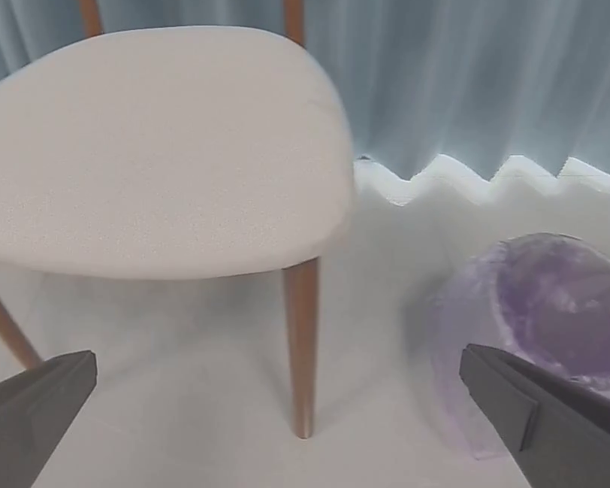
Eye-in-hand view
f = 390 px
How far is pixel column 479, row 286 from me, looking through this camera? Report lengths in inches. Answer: 19.7
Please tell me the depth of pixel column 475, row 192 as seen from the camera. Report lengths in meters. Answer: 0.929
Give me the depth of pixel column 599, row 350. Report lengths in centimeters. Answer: 48.6
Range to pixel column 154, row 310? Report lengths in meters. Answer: 0.730
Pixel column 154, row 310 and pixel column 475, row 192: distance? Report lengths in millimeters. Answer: 787
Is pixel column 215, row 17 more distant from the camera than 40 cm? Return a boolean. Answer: true
